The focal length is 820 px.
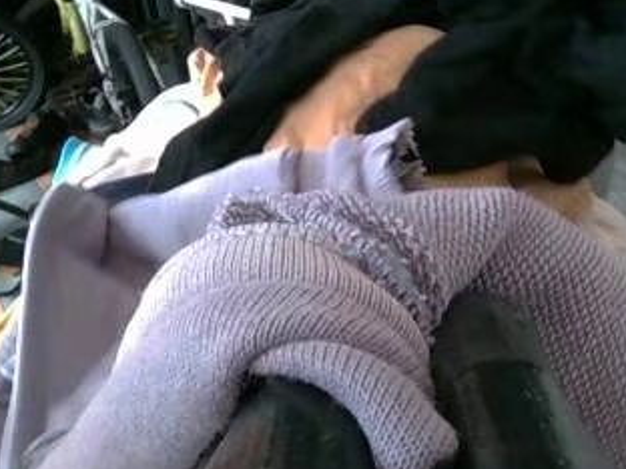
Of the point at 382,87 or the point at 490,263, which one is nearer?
the point at 490,263

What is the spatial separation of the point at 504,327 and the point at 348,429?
0.025 meters

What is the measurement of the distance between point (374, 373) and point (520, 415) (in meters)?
0.012

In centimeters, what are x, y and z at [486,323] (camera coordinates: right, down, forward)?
(1.8, 0.9, 8.3)

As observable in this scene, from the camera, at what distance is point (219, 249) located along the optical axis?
8.3cm

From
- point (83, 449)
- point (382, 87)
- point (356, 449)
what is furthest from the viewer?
point (382, 87)

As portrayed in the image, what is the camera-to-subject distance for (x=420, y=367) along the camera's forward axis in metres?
0.075

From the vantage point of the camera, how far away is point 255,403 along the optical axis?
6.9cm

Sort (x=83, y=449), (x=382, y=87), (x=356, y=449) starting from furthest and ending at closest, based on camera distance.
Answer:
1. (x=382, y=87)
2. (x=83, y=449)
3. (x=356, y=449)

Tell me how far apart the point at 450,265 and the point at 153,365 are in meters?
0.035

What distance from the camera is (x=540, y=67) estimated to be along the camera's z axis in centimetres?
39.1

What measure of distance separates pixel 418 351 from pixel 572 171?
0.360m

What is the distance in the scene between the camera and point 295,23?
1.336 ft

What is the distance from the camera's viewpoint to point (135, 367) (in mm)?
80

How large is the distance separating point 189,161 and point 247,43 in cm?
7.6

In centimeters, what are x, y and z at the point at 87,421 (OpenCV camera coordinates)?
(-2.4, 2.1, 8.8)

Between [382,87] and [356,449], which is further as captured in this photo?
[382,87]

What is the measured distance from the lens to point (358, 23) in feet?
1.327

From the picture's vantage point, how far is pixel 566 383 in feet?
0.317

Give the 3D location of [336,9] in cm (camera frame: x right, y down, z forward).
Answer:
(1.2, -11.0, 40.9)

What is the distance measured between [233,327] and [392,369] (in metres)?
0.015

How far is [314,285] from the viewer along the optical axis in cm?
7.6
